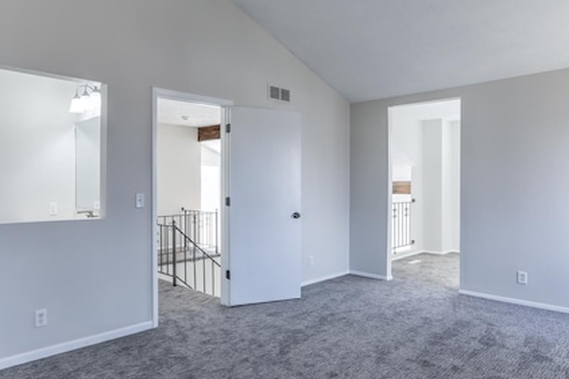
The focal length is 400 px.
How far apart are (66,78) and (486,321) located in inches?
171

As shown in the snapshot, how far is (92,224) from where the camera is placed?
10.5ft

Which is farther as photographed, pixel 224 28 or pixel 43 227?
pixel 224 28

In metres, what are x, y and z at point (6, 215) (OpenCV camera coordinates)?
(-2.93, 0.27, 3.97)

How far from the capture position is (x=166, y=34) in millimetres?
3669

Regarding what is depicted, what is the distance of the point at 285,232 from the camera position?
184 inches

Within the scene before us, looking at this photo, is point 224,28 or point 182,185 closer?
point 224,28

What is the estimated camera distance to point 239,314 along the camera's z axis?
159 inches

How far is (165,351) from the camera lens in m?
3.10

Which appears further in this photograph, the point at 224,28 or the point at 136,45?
the point at 224,28

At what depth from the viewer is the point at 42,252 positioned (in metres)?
2.91

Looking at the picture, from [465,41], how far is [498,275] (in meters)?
2.56

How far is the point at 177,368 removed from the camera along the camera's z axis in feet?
9.22

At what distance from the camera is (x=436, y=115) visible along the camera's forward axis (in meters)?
7.44

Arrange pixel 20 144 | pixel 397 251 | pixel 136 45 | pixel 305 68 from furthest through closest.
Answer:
pixel 397 251, pixel 305 68, pixel 20 144, pixel 136 45

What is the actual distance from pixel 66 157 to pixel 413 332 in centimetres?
416

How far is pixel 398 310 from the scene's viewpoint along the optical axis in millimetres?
4292

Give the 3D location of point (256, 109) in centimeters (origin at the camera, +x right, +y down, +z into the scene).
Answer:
(-32, -87, 440)

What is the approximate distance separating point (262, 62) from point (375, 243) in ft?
9.40

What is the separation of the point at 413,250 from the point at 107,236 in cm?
606

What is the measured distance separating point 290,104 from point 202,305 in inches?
102

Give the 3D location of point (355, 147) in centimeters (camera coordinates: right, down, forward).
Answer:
(98, -60, 588)

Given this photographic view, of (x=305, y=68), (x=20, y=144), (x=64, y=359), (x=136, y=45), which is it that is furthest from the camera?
(x=305, y=68)
